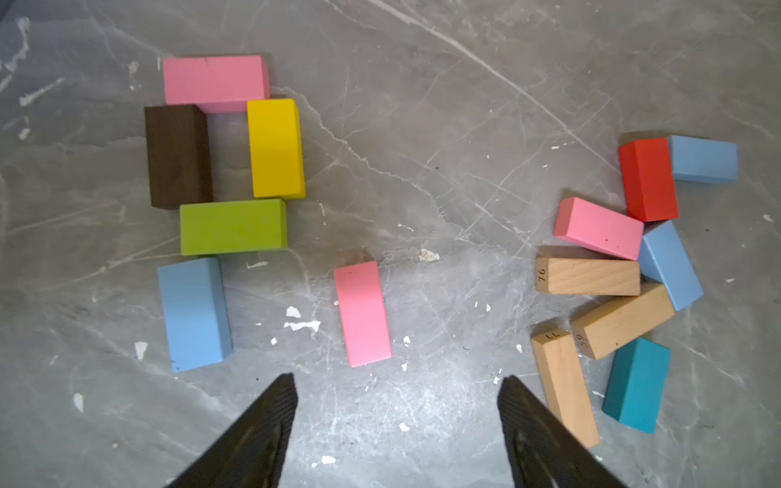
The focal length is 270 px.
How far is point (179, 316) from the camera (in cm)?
16.4
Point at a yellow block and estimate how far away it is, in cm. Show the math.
Position in the image: (277, 147)
Edge pixels: (272, 99), (280, 197)
Size in pixels = √((280 - 272)² + (197 - 99)²) = 98 px
True size ≈ 6.0 cm
Depth = focal length · true size / size in pixels = 270 · 6.0 / 98 = 16.5 cm
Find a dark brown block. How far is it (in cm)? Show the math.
Position in the image: (177, 155)
Edge pixels: (174, 106), (182, 204)
Size in pixels = √((182 - 174)² + (204 - 106)²) = 98 px
True size ≈ 5.9 cm
Depth = focal length · true size / size in pixels = 270 · 5.9 / 98 = 16.3 cm
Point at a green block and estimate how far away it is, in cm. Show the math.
Position in the image: (232, 226)
Edge pixels: (180, 230), (286, 223)
Size in pixels = √((286 - 180)² + (230 - 223)²) = 106 px
True size ≈ 6.3 cm
Depth = focal length · true size / size in pixels = 270 · 6.3 / 106 = 16.0 cm
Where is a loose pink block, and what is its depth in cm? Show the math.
Position in the image: (363, 312)
Edge pixels: (341, 317), (385, 310)
Size in pixels = √((385 - 341)² + (317 - 310)²) = 45 px
True size ≈ 2.8 cm
Depth = focal length · true size / size in pixels = 270 · 2.8 / 45 = 16.8 cm
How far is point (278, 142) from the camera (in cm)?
17.7
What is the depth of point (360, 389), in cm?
18.7
